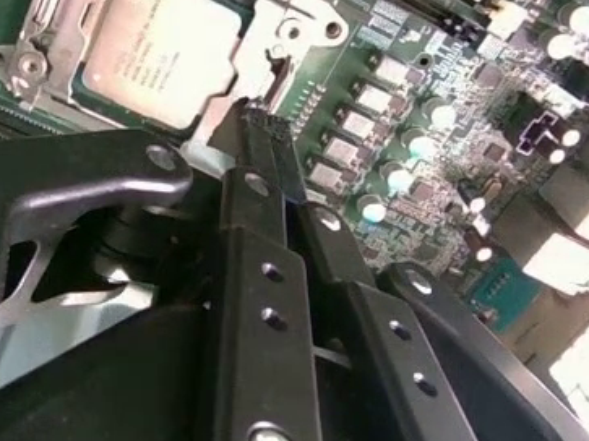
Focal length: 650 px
<question>Quick one: depth of the shiny cpu cover near (57,12)? (Unit: cm) Answer in JSON.</question>
<answer>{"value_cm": 18.5}</answer>
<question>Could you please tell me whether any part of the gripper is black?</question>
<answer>Yes, it is.</answer>
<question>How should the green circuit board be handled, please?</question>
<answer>Please hold it gently by its edges and avoid touching the components.</answer>
<question>Which of these two is further from the camera: the spot at (62,51), the spot at (132,406)? Answer in JSON.</question>
<answer>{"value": "spot at (62,51)"}</answer>
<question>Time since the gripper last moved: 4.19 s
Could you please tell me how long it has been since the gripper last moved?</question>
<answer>4.19 s</answer>
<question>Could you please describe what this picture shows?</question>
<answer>A black robotic gripper is held over a green computer circuit board, with a silver processor seated in its socket at the upper left.</answer>
